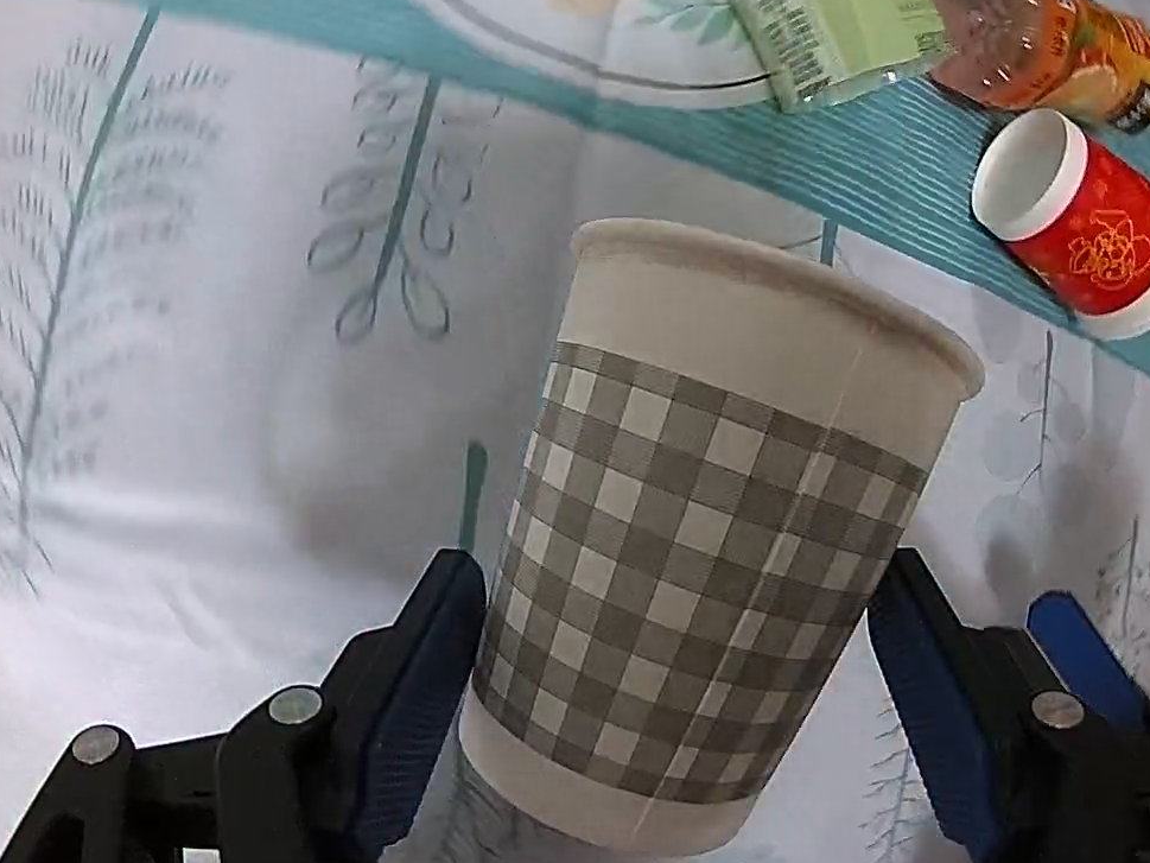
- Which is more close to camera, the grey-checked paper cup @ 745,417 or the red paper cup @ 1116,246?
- The grey-checked paper cup is the nearer one.
